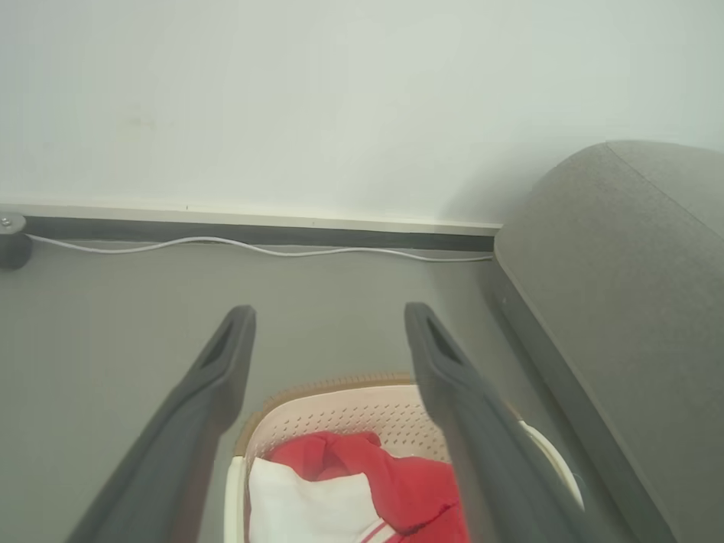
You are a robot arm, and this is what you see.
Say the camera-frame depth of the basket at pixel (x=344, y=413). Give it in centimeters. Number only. 40.5
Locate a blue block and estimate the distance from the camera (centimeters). Not in this picture
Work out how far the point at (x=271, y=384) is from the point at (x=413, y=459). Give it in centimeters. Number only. 23.1
